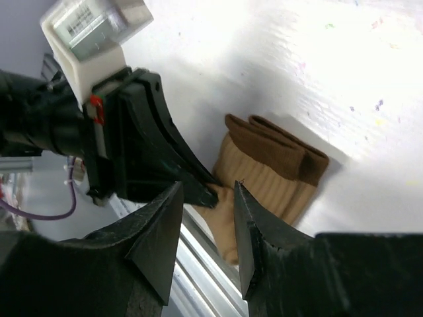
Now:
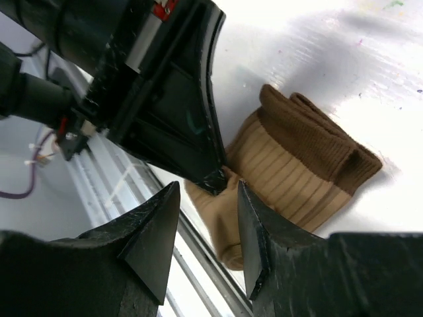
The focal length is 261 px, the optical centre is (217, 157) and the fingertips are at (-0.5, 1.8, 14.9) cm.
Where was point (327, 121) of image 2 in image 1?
[281, 133]
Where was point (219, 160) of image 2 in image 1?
[201, 185]
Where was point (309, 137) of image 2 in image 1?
[269, 150]
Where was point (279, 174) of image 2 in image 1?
[257, 180]
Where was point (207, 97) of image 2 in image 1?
[171, 145]
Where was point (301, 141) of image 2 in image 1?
[265, 154]
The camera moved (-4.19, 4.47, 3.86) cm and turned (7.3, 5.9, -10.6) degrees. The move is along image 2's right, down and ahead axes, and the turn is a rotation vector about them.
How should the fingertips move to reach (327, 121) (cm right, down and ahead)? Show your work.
Match in image 1: (281, 133)
Lens distortion: small
Without the rotation = (281, 133) rotated by (-7.3, -5.9, 10.6) degrees = (253, 176)
Parallax in x = 253 - 327 = -74 px
Pixels from centre = 253 - 217 = 36 px
Depth = (focal length · move right - pixels from centre · move ahead) / parallax = (261 · (-4.19) - 36 · 3.86) / (-74) = (-1093.59 - 138.96) / (-74) = -1232.55 / (-74) = 16.7 cm
Right of the camera = (x - centre x) · depth / focal length = (327 - 217) · 16.7 / 261 = 7.0 cm
Down from the camera = (y - centre y) · depth / focal length = (121 - 157) · 16.7 / 261 = -2.3 cm
From the fingertips = (right, down, depth) - fingertips = (7.0, -2.3, 16.7) - (-0.5, 1.8, 14.9) = (7.5, -4.1, 1.8) cm
Is that point where the fingertips would close? no
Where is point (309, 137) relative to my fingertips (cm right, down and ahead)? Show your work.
Match in image 1: (269, 150)
Lens distortion: small
Without the rotation = (269, 150) rotated by (-7.3, -5.9, 10.6) degrees = (239, 190)
Parallax in x = 239 - 309 = -70 px
Pixels from centre = 239 - 217 = 22 px
Depth = (focal length · move right - pixels from centre · move ahead) / parallax = (261 · (-4.19) - 22 · 3.86) / (-70) = (-1093.59 - 84.92) / (-70) = -1178.51 / (-70) = 16.8 cm
Right of the camera = (x - centre x) · depth / focal length = (309 - 217) · 16.8 / 261 = 5.9 cm
Down from the camera = (y - centre y) · depth / focal length = (137 - 157) · 16.8 / 261 = -1.3 cm
From the fingertips = (right, down, depth) - fingertips = (5.9, -1.3, 16.8) - (-0.5, 1.8, 14.9) = (6.4, -3.1, 1.9) cm
Is that point where the fingertips would close? no
